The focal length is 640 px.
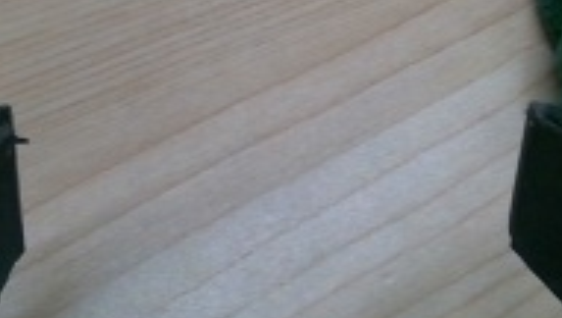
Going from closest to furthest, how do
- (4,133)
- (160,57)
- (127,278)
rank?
(4,133) → (127,278) → (160,57)

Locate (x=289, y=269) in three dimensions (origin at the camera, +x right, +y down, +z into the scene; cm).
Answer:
(0.1, 2.2, 13.1)

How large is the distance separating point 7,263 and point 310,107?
7.9 cm

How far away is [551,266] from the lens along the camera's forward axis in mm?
96

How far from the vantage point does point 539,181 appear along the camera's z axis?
0.317ft

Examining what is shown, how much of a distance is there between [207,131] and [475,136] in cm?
6.1

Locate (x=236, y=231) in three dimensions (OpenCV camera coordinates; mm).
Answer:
(-9, 15, 133)

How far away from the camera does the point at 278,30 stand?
15.6 cm

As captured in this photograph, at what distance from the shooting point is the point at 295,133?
0.474 ft

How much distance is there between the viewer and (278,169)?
140 mm

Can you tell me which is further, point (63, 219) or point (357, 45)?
point (357, 45)

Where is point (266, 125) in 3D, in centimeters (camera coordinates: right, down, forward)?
(-0.4, -0.8, 14.4)

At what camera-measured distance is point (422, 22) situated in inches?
6.46

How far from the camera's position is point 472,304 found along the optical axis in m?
0.135

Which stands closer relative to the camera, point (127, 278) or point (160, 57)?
point (127, 278)

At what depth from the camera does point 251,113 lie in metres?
0.145

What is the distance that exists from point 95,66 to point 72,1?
2.0cm

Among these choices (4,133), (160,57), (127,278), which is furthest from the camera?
(160,57)

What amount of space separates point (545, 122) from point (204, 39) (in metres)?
0.082

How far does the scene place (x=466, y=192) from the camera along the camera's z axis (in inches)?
5.74

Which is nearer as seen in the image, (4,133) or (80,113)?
(4,133)

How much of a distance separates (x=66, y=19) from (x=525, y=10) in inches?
4.60

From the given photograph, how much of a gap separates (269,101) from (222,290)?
44 millimetres
